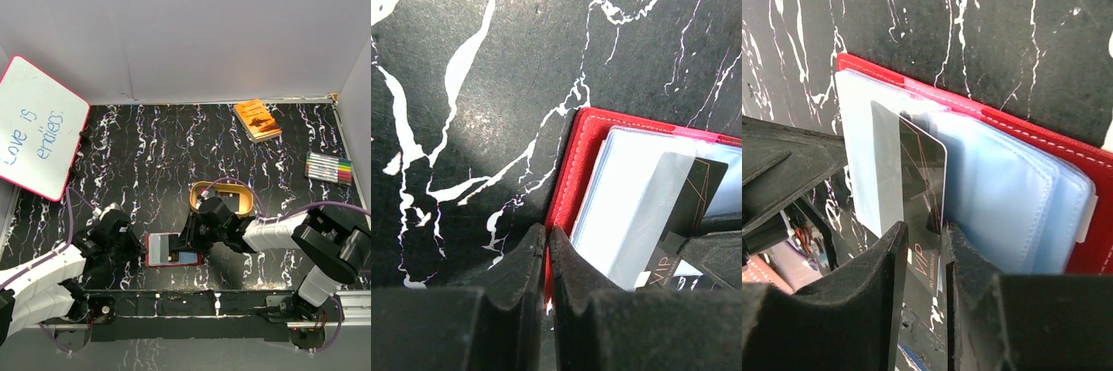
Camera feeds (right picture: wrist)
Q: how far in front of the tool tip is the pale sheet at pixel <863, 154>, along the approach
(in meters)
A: approximately 0.039m
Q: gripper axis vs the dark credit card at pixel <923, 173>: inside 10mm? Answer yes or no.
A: no
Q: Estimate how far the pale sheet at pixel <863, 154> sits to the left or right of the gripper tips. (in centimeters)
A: 3.0cm left
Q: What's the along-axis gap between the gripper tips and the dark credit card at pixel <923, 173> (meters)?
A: approximately 0.008m
